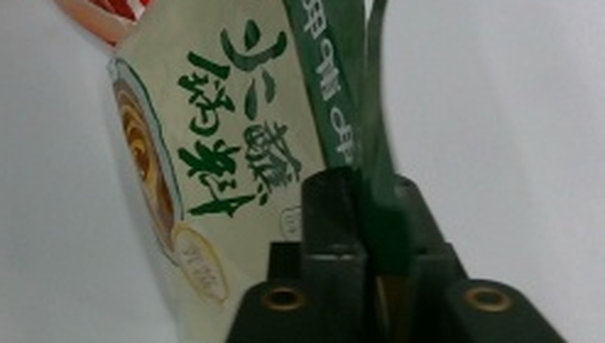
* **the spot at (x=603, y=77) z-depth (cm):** 28
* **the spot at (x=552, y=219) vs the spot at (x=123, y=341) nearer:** spot at (x=123, y=341)
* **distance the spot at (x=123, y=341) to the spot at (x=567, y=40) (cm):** 26
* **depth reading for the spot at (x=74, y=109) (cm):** 23
